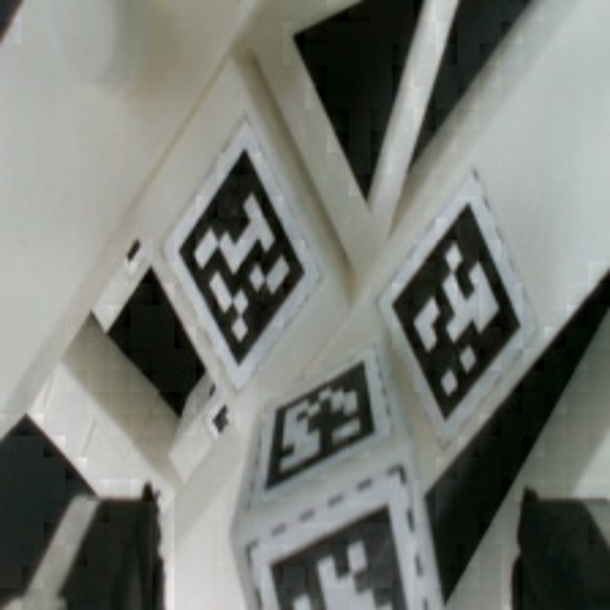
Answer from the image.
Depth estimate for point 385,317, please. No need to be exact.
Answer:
4 inches
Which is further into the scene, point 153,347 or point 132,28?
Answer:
point 153,347
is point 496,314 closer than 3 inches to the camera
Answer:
no
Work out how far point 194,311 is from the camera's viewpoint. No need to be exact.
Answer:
4 inches
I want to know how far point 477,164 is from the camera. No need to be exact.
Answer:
3 inches
